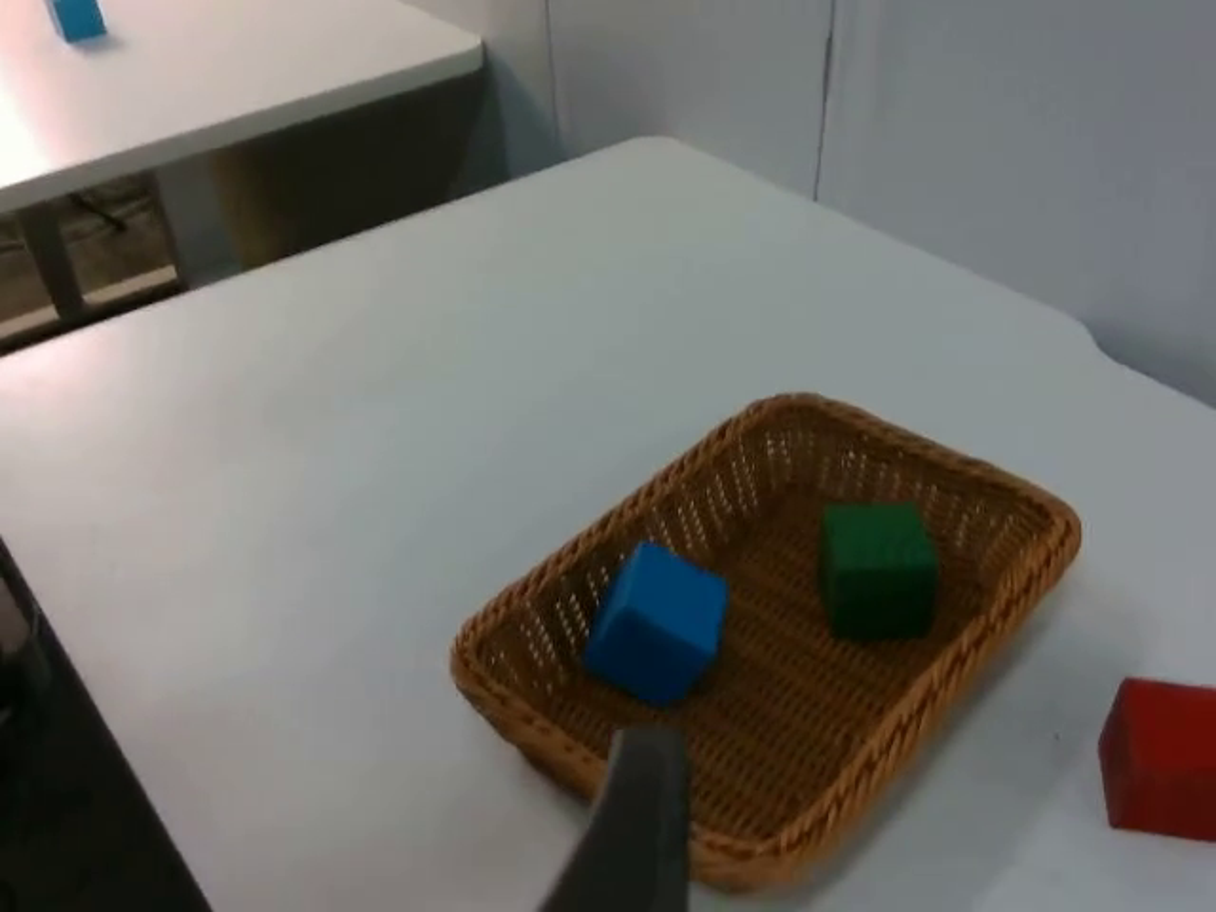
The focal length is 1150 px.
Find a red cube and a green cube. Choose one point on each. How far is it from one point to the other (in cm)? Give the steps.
Red cube: pixel (1159, 736), depth ≈ 50.3 cm
Green cube: pixel (876, 550), depth ≈ 58.0 cm
Gap in the image plane ≈ 12.8 cm
Depth gap = 58.0 - 50.3 = 7.7 cm
Total distance = √(gap in the image plane² + depth gap²) = √(12.8² + 7.7²) = 14.9 cm
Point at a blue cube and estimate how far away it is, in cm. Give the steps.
Location: (656, 631)
Edge pixels: (626, 690), (691, 565)
Apparent size = √((691 - 626)² + (690 - 565)²) = 141 px
True size ≈ 6.9 cm
Depth = focal length × true size / apparent size = 1150 × 6.9 / 141 = 56.3 cm
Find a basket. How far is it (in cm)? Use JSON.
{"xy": [804, 721], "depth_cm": 56.4}
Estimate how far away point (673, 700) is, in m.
0.57
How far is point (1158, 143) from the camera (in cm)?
75.1
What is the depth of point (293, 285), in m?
0.93
